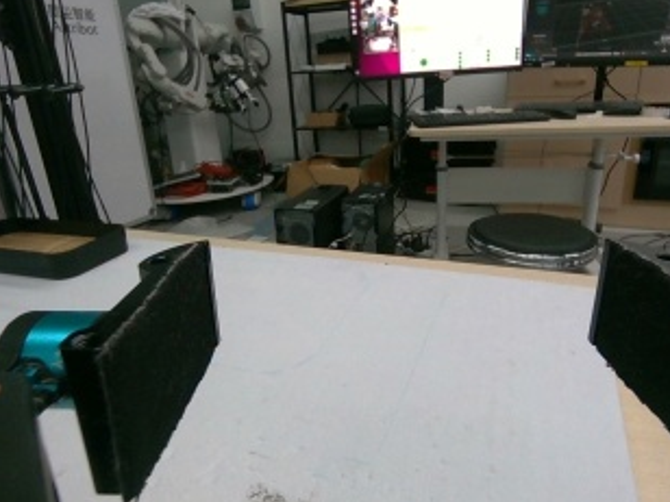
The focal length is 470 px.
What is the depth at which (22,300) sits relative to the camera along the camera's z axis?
455mm

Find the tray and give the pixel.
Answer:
(29, 248)

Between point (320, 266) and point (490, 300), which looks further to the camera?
point (320, 266)

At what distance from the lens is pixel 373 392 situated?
0.967 feet

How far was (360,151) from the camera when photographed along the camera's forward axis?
3379 mm

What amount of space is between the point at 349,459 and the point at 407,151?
285.9 centimetres

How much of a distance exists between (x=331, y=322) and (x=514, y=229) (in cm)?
97.2

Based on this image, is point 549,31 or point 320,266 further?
point 549,31

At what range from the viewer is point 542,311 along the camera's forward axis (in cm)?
37.1

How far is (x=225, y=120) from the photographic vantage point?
11.942ft

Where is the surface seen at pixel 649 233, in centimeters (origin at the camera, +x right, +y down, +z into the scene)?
(158.1, -8.7, 230.2)

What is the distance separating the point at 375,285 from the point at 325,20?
324.6cm

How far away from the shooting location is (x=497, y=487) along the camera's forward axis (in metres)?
0.222

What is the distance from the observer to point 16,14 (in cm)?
120.1

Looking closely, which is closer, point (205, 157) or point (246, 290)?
point (246, 290)

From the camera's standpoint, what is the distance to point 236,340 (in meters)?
0.363

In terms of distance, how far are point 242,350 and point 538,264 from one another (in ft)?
3.016

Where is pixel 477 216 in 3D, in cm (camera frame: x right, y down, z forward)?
(82.8, -20.2, 271.2)
